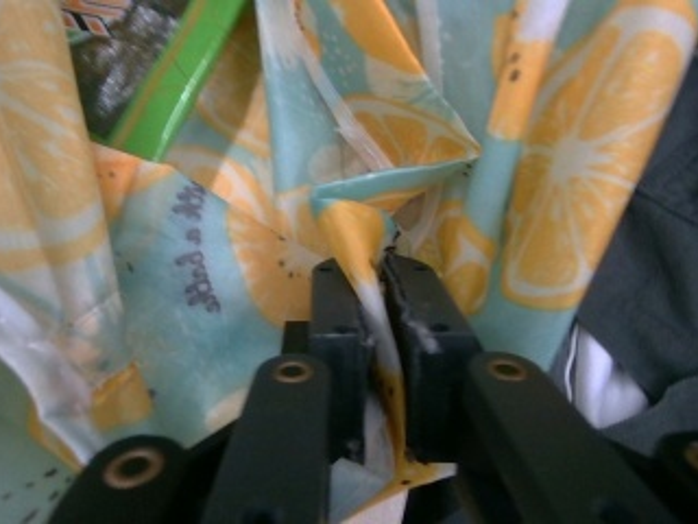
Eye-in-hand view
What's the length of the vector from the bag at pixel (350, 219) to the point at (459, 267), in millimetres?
I get 28 mm.
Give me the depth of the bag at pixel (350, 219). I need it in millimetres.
Roughly 97 mm.
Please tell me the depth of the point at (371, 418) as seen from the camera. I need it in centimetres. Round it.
That's 9 cm.
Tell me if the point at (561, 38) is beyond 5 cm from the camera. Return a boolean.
true
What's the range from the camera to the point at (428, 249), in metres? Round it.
Roughly 0.12 m.
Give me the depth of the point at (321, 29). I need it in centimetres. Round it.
Approximately 12 cm.
